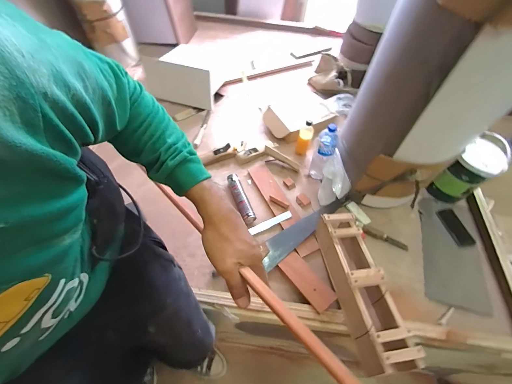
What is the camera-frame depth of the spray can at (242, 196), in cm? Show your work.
Edge pixels: (229, 174), (252, 224)
Real size across the line of sight ~ 21.5 cm
Apparent size = sqrt((252 - 229)**2 + (224 - 174)**2) = 55 px
Focal length ~ 250 px
Distance from the camera = focal length * real size / apparent size = 250 * 21.5 / 55 = 97.7 cm
